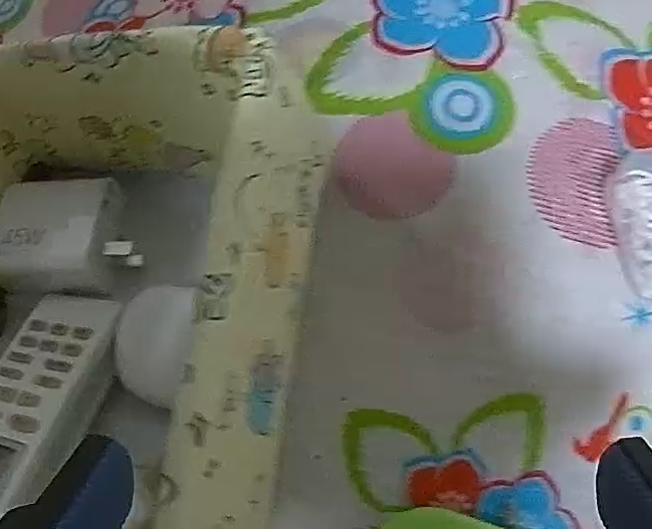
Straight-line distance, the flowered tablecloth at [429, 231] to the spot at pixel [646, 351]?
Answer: My estimate is 10.4 cm.
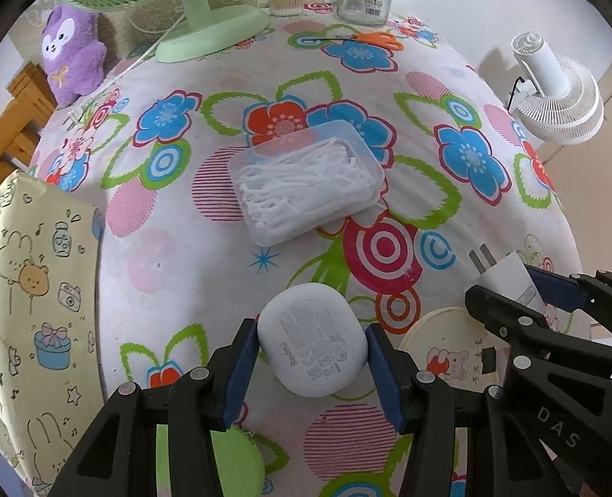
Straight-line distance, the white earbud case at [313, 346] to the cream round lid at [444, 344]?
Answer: My estimate is 8.6 cm.
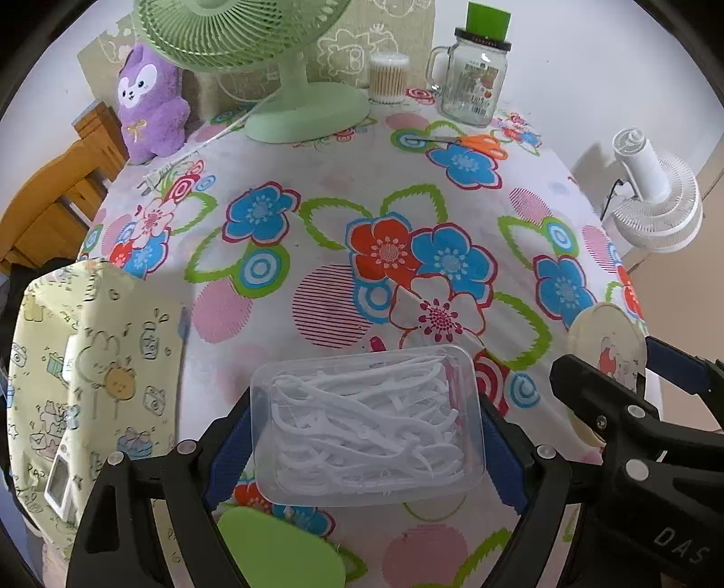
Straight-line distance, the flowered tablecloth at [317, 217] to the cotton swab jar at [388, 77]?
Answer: My estimate is 26.3 cm.
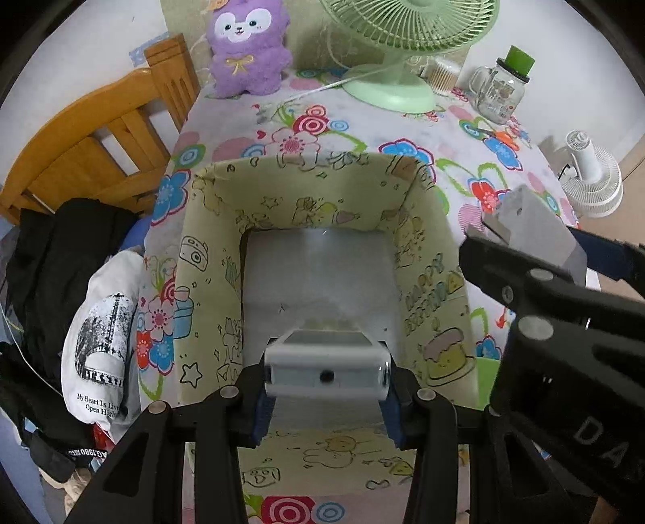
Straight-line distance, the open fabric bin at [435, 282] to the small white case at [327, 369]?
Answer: My estimate is 9.6 cm.
